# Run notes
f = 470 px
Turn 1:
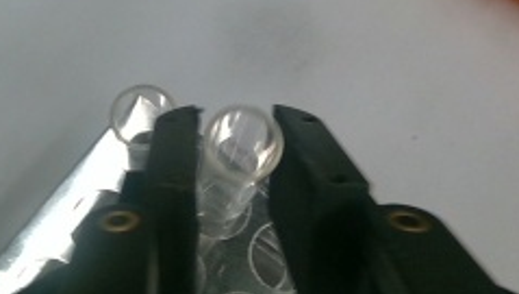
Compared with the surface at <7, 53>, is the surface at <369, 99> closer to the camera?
no
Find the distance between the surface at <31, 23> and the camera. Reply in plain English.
About 21.9 cm from the camera.
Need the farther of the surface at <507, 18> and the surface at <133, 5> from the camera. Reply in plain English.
The surface at <507, 18> is farther.
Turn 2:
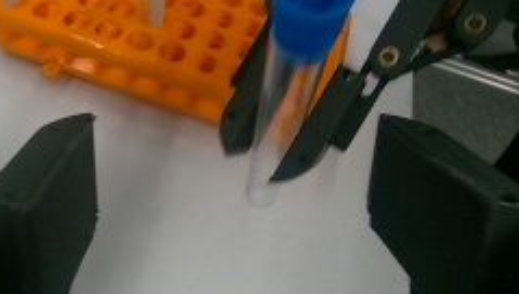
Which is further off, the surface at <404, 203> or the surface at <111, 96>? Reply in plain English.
It would be the surface at <111, 96>.
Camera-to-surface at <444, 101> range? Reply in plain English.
That's 135.5 cm.
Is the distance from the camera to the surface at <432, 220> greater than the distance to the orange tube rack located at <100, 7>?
no
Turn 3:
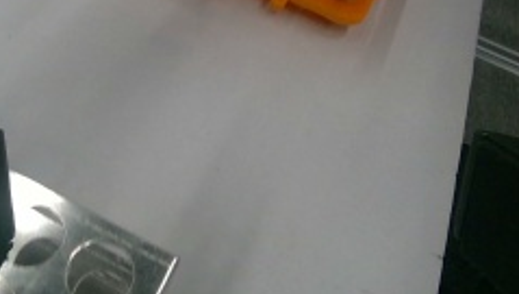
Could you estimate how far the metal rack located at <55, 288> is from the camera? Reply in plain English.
12.5 cm.
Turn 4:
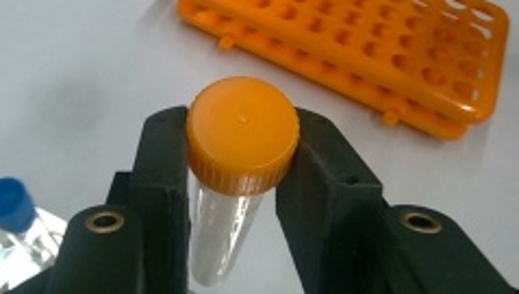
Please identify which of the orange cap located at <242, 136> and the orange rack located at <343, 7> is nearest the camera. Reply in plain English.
Looks like the orange cap.
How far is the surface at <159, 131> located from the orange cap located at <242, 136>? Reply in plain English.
Around 1.7 cm, point to point.
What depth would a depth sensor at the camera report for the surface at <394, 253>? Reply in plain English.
Maybe 7.0 cm.
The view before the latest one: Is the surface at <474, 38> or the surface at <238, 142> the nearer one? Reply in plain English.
Closer: the surface at <238, 142>
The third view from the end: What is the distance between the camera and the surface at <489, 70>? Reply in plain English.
Looks like 145.5 cm.
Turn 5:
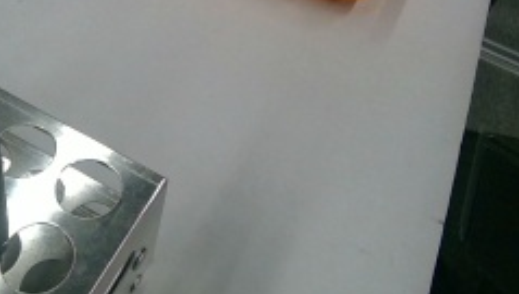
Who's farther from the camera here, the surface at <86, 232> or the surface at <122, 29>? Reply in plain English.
The more distant is the surface at <122, 29>.
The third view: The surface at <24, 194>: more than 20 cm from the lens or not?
no
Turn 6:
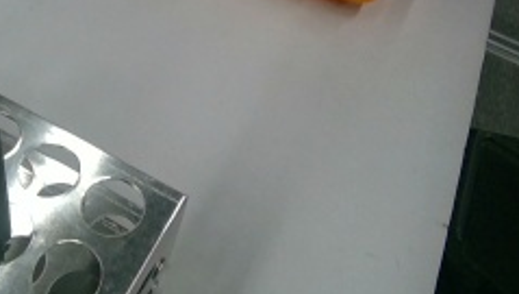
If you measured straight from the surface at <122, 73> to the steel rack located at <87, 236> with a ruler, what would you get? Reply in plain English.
Around 13.7 cm, point to point.
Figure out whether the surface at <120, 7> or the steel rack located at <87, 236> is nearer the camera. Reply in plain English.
The steel rack located at <87, 236>, by the look of it.
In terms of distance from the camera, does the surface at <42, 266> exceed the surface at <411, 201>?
no
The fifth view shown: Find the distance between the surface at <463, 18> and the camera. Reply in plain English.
Its depth is about 33.2 cm.
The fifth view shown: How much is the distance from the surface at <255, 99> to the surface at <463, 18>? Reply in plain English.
Around 16.9 cm, point to point.
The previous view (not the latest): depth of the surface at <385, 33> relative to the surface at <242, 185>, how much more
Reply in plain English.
My estimate is 8.0 cm.
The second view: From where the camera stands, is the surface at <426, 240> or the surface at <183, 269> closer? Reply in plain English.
The surface at <426, 240> is closer.
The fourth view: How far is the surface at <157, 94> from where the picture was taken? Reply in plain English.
Somewhere near 34.5 cm.
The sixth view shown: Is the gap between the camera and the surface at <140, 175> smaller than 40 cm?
yes
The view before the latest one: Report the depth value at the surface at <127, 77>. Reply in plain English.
Somewhere near 24.3 cm.
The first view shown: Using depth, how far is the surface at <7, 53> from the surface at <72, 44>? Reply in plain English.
Close to 3.1 cm.
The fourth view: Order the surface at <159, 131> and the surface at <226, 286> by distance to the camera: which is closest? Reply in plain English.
the surface at <159, 131>
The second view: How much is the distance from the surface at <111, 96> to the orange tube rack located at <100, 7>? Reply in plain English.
Looks like 6.3 cm.
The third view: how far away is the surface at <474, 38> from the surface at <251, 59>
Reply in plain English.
They're about 16.3 cm apart.
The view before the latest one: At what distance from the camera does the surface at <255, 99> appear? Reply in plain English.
Roughly 25.6 cm.
